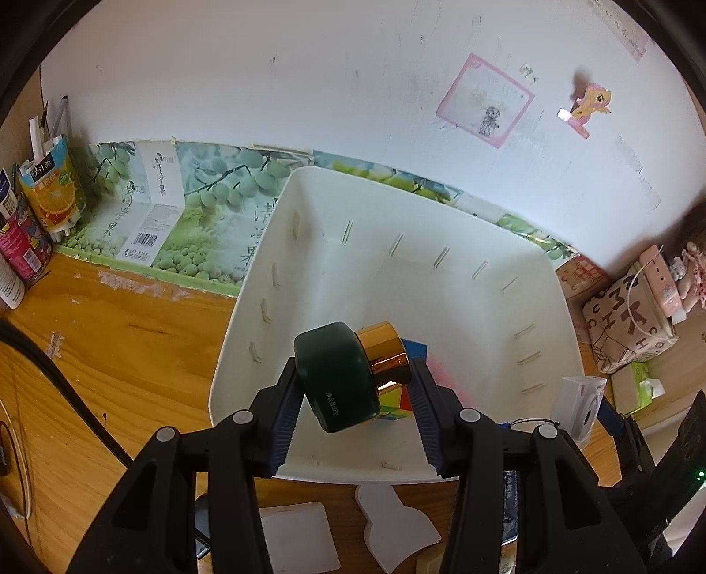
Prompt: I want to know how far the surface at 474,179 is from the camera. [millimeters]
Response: 238

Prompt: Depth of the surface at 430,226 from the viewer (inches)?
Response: 10.9

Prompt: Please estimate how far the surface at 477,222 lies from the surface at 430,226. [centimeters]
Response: 5.3

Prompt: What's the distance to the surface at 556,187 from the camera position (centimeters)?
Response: 22.3

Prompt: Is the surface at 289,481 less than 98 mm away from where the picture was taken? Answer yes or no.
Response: no

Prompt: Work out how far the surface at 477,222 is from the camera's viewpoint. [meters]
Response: 0.264

